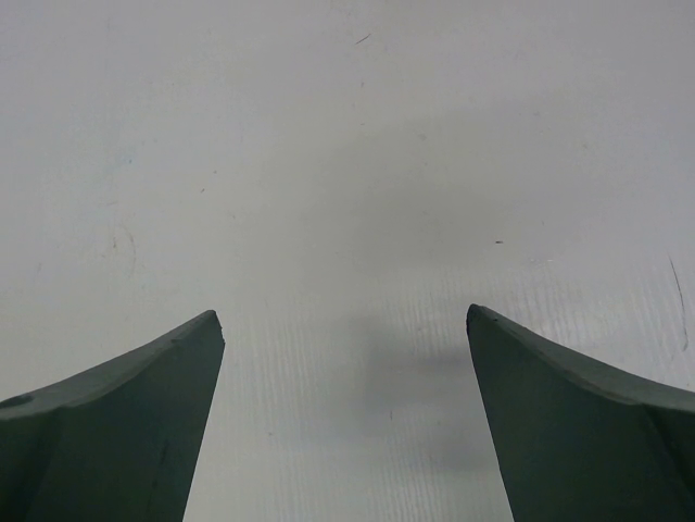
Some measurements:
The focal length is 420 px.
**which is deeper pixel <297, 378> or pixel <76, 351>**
pixel <76, 351>

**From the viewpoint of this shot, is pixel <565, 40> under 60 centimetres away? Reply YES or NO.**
YES

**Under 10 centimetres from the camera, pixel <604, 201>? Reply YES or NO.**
NO

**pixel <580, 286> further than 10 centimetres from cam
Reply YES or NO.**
YES

